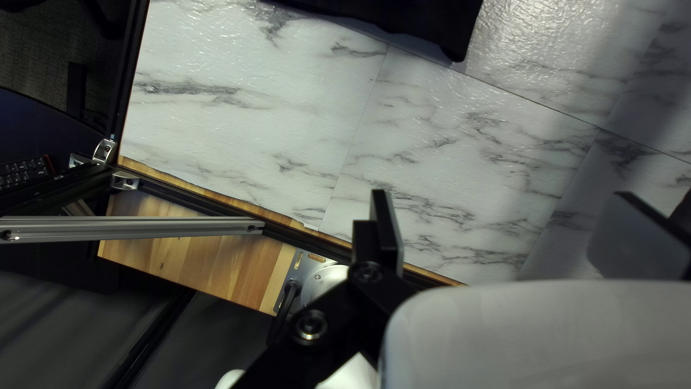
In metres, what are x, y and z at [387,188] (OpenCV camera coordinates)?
(0.076, -0.012, 0.546)

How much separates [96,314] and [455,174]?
0.90m

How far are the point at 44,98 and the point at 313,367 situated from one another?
5.766 ft

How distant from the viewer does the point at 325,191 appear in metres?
0.55

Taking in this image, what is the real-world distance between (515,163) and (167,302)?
37.23 inches

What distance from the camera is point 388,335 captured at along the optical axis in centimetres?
7.5

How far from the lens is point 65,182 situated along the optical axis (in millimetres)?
462

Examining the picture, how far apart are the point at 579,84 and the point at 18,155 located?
99.6 centimetres

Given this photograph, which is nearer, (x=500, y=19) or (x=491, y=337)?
(x=491, y=337)

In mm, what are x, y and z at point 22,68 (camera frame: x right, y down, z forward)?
(-1145, -469, 1390)

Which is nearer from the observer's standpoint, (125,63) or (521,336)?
(521,336)

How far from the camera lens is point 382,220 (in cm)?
12.2

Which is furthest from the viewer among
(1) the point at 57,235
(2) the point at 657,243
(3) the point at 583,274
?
(3) the point at 583,274

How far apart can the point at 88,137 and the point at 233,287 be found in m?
0.43

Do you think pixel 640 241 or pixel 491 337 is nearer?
pixel 491 337

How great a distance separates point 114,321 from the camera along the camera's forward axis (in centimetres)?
92.6

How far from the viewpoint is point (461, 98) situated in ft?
1.66

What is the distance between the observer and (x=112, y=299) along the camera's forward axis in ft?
3.22

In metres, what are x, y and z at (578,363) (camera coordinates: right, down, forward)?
(0.041, 0.028, 0.063)

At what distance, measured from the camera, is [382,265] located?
0.11 m

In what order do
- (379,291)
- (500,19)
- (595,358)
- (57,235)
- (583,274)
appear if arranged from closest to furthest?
(595,358)
(379,291)
(57,235)
(500,19)
(583,274)

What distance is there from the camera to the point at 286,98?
515 mm

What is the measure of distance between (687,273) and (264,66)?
0.48 metres
